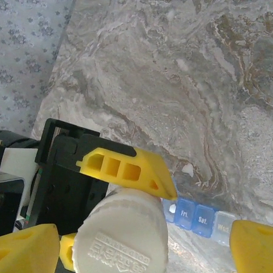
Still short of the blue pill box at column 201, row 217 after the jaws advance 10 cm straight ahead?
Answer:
yep
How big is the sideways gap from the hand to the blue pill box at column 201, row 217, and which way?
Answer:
right by 8.1 cm
